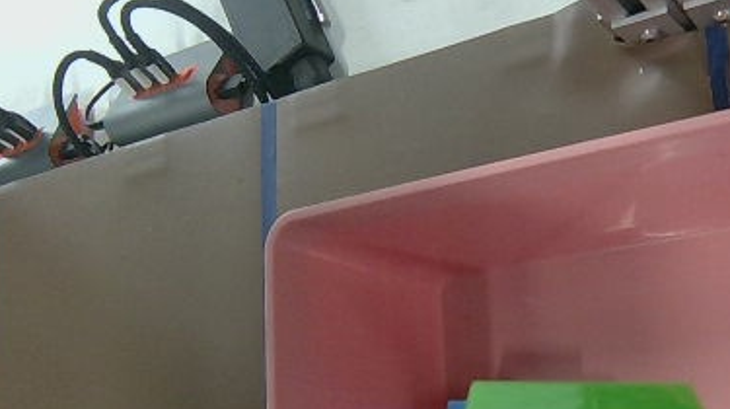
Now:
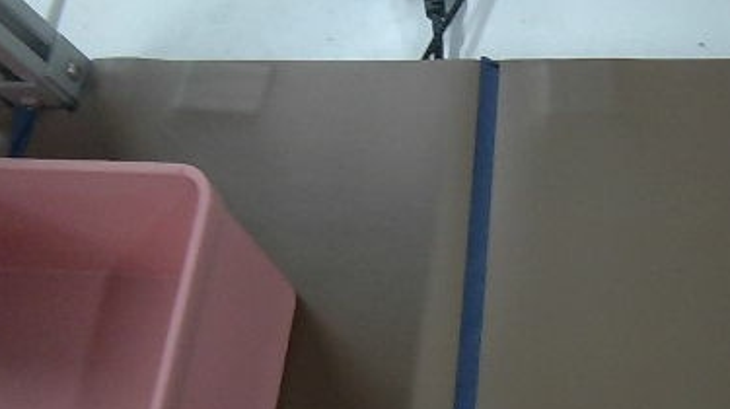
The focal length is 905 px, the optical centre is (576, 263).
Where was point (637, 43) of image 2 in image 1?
out of view
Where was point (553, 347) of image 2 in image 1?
out of view
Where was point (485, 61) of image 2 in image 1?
out of view
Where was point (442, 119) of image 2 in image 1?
out of view
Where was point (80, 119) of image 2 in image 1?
out of view
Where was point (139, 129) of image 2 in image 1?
out of view
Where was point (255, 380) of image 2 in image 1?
out of view
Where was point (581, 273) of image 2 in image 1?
out of view
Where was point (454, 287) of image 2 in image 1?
out of view
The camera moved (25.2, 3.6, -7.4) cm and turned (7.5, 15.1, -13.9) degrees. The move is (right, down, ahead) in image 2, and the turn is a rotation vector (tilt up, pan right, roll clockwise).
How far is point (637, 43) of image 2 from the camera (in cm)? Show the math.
Same point in image 1: out of view, so can't triangulate
Depth by eye ≈ 53.0 cm
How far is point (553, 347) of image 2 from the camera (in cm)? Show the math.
Same point in image 1: out of view, so can't triangulate
Depth by eye ≈ 39.4 cm
